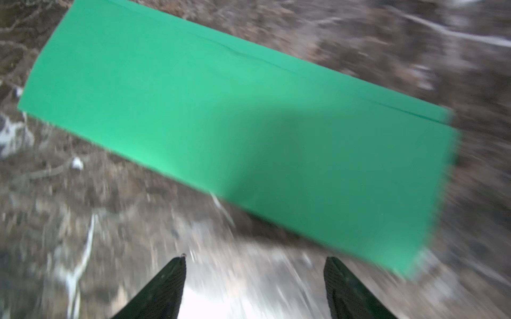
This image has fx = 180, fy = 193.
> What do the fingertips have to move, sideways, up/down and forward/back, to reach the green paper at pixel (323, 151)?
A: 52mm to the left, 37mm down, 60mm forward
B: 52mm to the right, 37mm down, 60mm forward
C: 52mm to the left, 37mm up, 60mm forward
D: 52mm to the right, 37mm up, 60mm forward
D
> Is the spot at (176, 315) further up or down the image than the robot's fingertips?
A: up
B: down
B
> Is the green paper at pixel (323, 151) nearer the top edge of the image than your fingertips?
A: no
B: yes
B
